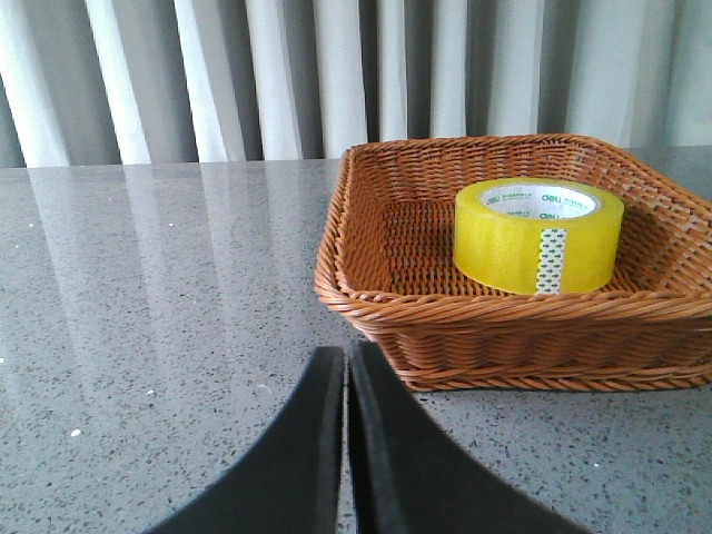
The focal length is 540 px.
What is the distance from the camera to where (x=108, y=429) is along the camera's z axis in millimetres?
285

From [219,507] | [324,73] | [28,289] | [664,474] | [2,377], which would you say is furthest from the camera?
[324,73]

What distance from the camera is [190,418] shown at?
29.0cm

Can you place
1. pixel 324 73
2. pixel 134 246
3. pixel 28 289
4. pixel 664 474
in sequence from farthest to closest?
pixel 324 73, pixel 134 246, pixel 28 289, pixel 664 474

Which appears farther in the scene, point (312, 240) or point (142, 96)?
point (142, 96)

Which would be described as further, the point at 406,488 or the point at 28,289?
the point at 28,289

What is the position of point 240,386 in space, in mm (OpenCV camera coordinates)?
(-66, 82, 312)

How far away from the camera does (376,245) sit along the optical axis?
0.425 metres

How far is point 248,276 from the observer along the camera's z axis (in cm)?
44.0

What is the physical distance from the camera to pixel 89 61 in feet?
2.516

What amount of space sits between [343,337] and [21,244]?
36.8cm

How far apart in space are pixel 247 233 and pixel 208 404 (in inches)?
9.74

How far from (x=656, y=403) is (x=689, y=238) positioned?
121 mm

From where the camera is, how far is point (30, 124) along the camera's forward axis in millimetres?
768

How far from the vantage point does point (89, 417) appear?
0.968 ft

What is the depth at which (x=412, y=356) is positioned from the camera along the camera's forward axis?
0.282 metres

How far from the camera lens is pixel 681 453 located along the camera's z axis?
0.821 ft

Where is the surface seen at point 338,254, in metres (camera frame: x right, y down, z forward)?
(-0.010, 0.007, 0.316)

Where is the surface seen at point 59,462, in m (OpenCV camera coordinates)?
(-0.144, 0.107, 0.267)

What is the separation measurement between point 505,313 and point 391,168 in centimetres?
31.6

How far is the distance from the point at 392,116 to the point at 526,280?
44.5 cm

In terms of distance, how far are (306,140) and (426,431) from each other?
0.734 metres

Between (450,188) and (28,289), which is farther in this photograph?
(450,188)
